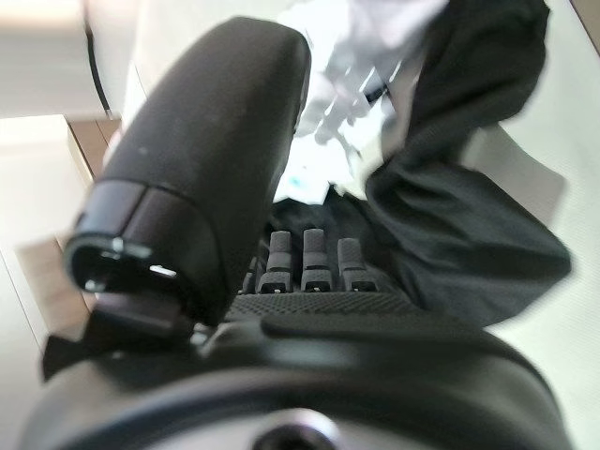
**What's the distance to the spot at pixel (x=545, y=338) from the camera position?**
About 30.0 cm.

